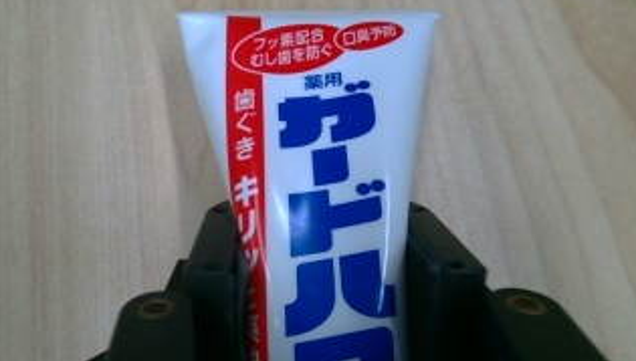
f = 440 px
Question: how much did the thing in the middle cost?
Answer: can't tell from the photo

Question: Give me the range from the camera to point (69,309). I need it in cm.
Answer: Approximately 10.3 cm

Question: Estimate depth: point (441,164). I need it in cm.
Answer: Approximately 12.3 cm

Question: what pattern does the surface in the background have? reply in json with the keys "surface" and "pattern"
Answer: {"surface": "light tan background", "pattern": "wood grain"}

Question: Compare the depth of point (592,150) and the tube located at (328,111); which is closer to the camera?
Answer: The tube located at (328,111)

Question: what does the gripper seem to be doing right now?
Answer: gripping or picking up a tube

